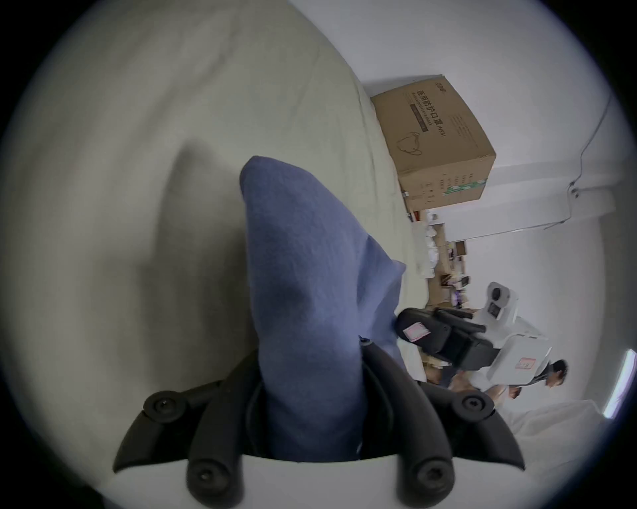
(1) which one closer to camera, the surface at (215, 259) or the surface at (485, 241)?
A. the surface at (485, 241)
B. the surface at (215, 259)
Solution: B
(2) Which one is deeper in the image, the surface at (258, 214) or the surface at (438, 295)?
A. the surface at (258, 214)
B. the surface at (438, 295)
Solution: B
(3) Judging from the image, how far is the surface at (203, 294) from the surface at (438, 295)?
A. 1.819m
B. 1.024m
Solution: A
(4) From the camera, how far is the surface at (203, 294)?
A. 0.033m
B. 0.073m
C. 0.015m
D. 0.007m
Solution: B
